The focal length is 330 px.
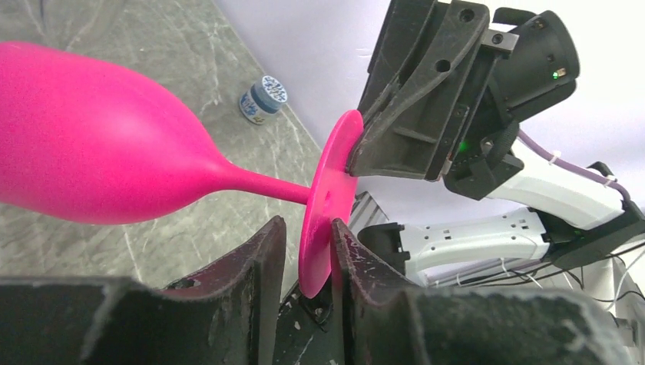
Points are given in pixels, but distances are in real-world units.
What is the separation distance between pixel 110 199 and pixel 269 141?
1.694 feet

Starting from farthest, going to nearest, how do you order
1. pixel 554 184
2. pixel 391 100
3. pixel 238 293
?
pixel 554 184 > pixel 391 100 > pixel 238 293

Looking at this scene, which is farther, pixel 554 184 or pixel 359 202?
pixel 359 202

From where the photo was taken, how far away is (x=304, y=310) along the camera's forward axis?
1.628 feet

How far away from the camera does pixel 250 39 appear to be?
0.779 metres

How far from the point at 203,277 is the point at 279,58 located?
2.479ft

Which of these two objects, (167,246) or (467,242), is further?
(467,242)

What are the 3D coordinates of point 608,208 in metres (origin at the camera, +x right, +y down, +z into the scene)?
(0.332, 0.030, 0.382)

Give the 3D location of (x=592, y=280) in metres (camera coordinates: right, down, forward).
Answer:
(0.571, 0.206, 0.694)

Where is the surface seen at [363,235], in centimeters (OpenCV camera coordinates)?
(6.3, 8.2, 51.2)

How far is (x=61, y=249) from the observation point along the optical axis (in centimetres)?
31.4

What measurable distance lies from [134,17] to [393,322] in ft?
2.129

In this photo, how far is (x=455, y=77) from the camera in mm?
189

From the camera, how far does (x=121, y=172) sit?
0.399 ft

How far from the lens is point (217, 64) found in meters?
0.633

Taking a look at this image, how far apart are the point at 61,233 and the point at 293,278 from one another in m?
0.303

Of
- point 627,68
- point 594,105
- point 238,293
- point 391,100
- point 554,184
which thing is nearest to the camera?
point 238,293

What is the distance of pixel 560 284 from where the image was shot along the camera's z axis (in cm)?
69.8

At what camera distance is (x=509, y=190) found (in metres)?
0.349

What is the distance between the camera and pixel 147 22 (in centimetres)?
54.5

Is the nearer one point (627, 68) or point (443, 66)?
point (443, 66)

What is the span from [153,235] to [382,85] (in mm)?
332

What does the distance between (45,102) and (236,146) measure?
1.469ft
